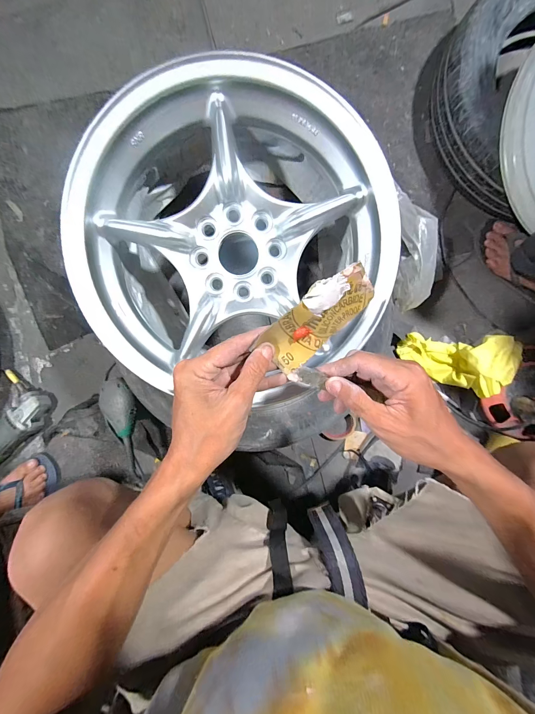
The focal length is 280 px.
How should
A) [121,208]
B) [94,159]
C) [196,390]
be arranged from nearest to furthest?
[196,390], [94,159], [121,208]

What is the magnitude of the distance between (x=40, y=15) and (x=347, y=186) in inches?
36.58

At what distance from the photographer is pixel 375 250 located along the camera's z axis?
38.0 centimetres

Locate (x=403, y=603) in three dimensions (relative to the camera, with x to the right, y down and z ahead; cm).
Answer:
(15.9, 28.9, 33.4)

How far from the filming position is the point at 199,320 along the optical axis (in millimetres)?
373

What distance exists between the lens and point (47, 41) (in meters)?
0.69

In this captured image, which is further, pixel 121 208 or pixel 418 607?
pixel 121 208

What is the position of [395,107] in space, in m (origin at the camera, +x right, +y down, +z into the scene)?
(0.308, -0.599, 0.684)

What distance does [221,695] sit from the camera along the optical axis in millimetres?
214

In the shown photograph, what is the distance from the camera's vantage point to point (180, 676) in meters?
0.25

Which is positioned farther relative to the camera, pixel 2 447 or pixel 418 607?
pixel 2 447

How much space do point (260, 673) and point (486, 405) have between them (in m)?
0.64

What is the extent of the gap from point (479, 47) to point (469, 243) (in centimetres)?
36.1

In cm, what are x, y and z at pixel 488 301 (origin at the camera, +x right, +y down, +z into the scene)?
(53.9, -13.4, 69.5)

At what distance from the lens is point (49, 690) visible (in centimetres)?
20.8

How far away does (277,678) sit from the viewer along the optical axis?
21.9 centimetres

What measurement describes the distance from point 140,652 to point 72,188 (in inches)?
19.31

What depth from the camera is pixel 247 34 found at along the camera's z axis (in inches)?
26.90

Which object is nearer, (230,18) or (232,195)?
(232,195)

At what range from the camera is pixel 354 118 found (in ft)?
1.09

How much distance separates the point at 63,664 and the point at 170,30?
1103 mm

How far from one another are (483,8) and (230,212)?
2.276 ft

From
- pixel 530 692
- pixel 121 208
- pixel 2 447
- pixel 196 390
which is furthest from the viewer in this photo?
pixel 2 447
